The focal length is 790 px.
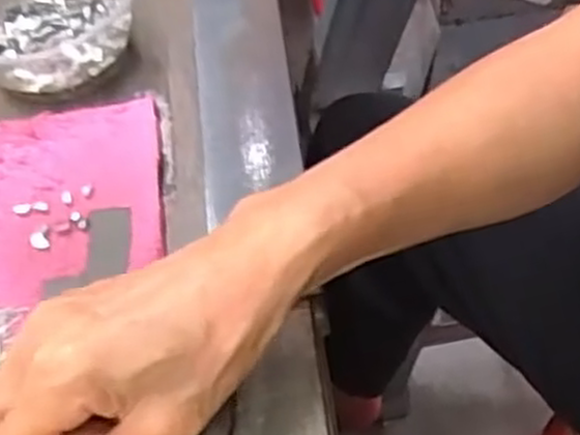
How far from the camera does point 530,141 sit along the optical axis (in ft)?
1.110

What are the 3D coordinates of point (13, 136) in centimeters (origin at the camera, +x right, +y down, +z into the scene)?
(-13.4, -4.1, 43.3)

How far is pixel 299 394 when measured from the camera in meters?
0.354

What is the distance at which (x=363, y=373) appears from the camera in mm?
840

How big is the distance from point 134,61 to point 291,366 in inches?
8.16

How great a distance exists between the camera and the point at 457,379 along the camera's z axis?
106.7 cm

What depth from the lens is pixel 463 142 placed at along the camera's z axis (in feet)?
1.081

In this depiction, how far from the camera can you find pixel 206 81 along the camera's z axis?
44.8cm

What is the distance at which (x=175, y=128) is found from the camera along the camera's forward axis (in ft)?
1.449

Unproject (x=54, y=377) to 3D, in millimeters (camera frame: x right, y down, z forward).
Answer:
(-74, 52, 279)

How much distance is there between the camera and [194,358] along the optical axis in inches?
11.38

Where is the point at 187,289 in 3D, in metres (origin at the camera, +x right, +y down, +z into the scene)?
(-0.034, 0.025, 0.295)

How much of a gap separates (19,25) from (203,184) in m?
0.150

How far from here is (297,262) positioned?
302 mm
